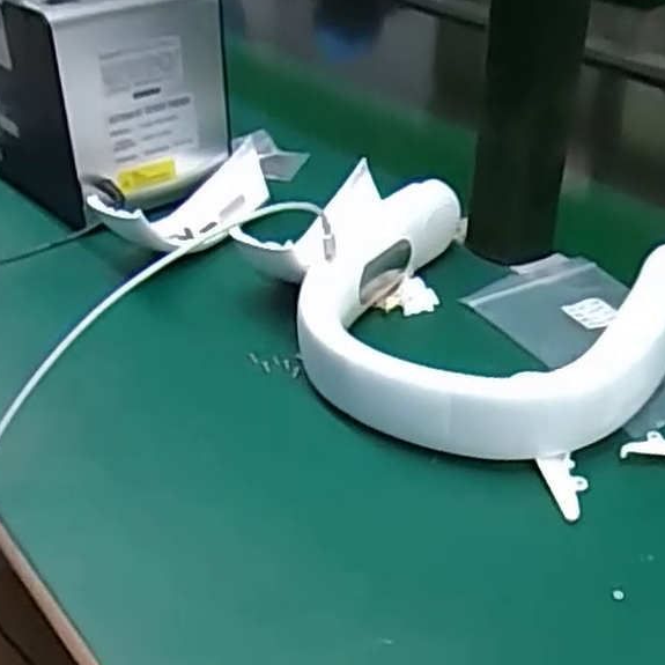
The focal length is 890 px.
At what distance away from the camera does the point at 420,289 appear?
1.806 ft

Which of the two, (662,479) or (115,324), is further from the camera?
(115,324)

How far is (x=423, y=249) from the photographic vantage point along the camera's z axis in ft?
1.859

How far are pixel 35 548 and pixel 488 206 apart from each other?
340mm

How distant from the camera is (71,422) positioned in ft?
1.497

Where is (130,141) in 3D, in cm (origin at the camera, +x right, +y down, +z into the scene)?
(-13.8, -13.0, 61.6)

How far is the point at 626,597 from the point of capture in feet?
1.175

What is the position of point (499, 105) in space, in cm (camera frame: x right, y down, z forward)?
(9.9, -13.4, 53.2)

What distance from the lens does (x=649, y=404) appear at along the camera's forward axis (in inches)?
18.07

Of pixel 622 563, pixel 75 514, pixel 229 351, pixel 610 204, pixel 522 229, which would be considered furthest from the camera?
pixel 610 204

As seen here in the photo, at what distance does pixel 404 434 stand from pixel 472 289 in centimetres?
16.3

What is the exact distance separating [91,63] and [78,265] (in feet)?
0.418

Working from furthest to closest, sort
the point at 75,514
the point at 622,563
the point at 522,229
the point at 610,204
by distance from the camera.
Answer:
the point at 610,204 > the point at 522,229 > the point at 75,514 > the point at 622,563

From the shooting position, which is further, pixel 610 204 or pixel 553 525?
pixel 610 204

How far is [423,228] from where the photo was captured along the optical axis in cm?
55.8

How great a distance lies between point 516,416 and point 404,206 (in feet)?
0.658

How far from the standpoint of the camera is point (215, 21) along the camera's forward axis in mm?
632

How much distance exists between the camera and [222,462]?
17.69 inches

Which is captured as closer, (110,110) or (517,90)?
(517,90)

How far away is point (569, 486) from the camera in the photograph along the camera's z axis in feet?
1.334

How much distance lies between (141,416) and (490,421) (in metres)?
0.184

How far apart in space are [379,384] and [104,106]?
0.297 m

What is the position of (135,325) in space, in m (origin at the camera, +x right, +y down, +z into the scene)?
(-0.113, -0.004, 0.513)
